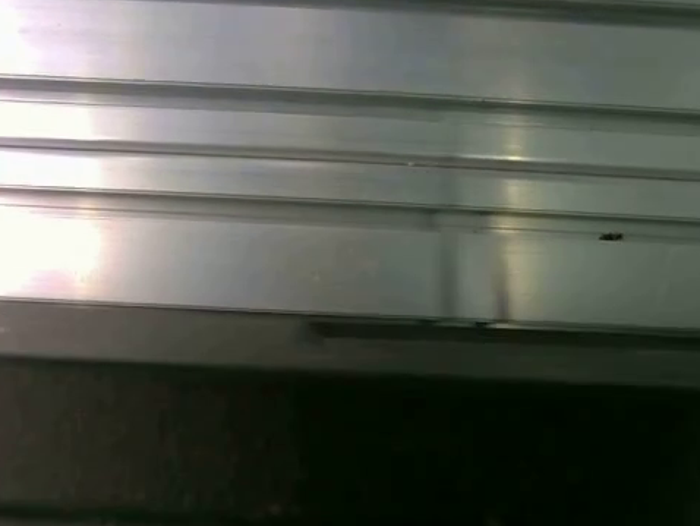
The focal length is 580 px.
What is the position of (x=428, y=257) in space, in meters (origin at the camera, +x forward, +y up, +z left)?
(0.220, 0.002, -0.029)

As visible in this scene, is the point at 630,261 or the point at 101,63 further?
the point at 630,261

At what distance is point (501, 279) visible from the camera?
0.222 m

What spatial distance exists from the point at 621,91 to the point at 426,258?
9.2 cm

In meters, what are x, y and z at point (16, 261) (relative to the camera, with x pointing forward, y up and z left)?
(0.206, 0.001, 0.123)

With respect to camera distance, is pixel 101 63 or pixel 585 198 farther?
pixel 585 198

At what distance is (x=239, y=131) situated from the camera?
0.209 metres

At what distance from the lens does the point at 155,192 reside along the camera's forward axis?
0.210 metres

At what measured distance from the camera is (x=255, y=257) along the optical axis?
8.43 inches

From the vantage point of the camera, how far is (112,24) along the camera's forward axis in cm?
20.3

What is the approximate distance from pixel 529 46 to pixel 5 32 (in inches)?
7.45

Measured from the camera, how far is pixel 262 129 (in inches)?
8.23

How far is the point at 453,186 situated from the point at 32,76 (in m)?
0.158

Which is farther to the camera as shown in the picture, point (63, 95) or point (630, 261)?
point (630, 261)

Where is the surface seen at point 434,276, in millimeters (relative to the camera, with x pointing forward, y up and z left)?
(220, -5, -31)

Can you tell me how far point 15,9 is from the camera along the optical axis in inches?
7.92

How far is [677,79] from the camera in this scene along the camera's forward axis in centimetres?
22.1

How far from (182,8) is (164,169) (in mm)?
58

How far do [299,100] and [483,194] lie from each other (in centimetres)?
7.6

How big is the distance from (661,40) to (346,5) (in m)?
0.116

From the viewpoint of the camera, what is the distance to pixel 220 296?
8.36 inches
